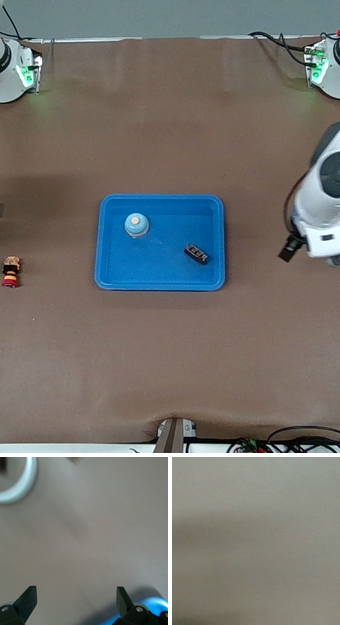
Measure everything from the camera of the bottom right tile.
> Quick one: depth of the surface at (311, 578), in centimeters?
Its depth is about 31.9 cm.
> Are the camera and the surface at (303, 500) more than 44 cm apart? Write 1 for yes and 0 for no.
0
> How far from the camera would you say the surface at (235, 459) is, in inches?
About 11.7 in from the camera.
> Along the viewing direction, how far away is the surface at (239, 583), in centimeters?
Roughly 31.6 cm.
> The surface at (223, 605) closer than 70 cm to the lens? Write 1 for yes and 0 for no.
1
